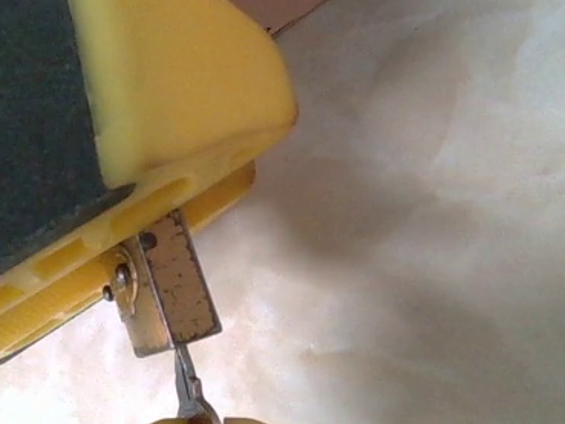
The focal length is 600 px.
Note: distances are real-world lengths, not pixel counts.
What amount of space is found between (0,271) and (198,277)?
0.106 ft

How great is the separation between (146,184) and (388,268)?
58 millimetres

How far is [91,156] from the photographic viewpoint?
6.0 centimetres

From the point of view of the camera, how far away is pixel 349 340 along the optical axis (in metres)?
0.113

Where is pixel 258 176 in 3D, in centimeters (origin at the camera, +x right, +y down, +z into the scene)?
(-0.6, -0.8, 13.9)

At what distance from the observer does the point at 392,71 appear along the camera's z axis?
0.394 feet

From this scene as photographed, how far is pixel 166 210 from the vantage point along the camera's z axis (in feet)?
0.267

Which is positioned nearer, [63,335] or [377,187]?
[377,187]

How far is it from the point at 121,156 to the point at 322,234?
0.221ft

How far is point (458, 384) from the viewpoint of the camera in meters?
0.098

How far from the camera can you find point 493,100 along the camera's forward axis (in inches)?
4.13

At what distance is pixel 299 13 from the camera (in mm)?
139

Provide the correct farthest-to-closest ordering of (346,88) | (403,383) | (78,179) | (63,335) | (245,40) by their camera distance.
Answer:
(63,335) → (346,88) → (403,383) → (245,40) → (78,179)

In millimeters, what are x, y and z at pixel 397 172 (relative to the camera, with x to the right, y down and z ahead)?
(21, -7, 114)

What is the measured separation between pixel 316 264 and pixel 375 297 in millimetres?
16

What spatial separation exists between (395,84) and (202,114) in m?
0.058

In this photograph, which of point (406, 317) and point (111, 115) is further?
point (406, 317)

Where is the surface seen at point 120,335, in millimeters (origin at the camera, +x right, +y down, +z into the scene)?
(-45, 34, 162)

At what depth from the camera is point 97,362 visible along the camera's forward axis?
0.167 meters

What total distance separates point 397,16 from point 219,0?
5.3 cm

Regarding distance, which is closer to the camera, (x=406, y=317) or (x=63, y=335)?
(x=406, y=317)

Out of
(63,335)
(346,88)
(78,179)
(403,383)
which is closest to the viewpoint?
(78,179)

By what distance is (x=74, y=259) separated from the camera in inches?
2.87
